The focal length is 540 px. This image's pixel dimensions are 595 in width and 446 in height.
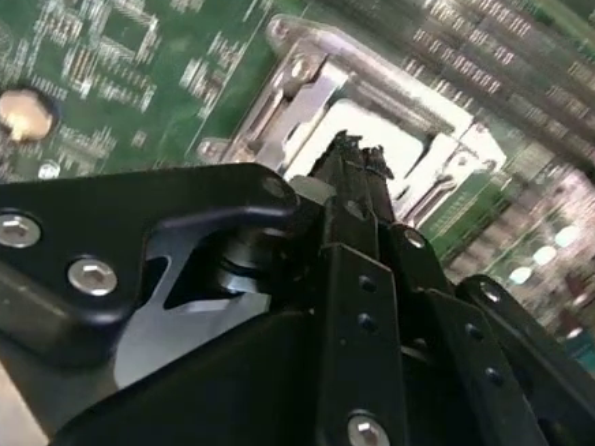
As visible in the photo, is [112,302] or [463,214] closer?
[112,302]

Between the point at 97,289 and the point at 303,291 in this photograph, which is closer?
the point at 97,289

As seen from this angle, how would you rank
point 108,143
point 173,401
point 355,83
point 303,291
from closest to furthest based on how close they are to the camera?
point 173,401, point 303,291, point 355,83, point 108,143

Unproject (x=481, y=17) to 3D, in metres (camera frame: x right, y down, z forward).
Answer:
(0.060, -0.067, 0.171)

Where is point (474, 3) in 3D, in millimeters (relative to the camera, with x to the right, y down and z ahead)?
(57, -70, 169)

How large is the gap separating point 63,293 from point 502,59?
16.3cm

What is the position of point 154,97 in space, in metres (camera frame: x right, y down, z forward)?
(-0.053, -0.047, 0.201)

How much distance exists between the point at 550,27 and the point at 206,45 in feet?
0.378

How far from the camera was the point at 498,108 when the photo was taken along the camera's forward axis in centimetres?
19.1

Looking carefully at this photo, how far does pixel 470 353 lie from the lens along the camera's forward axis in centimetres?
8.6

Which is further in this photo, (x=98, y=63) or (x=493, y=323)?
(x=98, y=63)

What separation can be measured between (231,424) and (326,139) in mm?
144

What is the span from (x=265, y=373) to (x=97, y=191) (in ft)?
0.127

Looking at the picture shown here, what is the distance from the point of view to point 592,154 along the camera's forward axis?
198 mm

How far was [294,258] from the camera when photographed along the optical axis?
0.115 meters

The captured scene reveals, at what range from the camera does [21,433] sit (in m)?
0.066

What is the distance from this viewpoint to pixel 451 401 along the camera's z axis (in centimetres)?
8.1

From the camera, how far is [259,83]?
7.63 inches

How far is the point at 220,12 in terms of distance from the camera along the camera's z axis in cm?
18.0

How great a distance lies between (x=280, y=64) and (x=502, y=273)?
0.134 m

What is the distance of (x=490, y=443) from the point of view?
0.070m

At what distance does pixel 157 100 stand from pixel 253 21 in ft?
0.157

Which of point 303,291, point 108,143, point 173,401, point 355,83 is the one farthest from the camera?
point 108,143
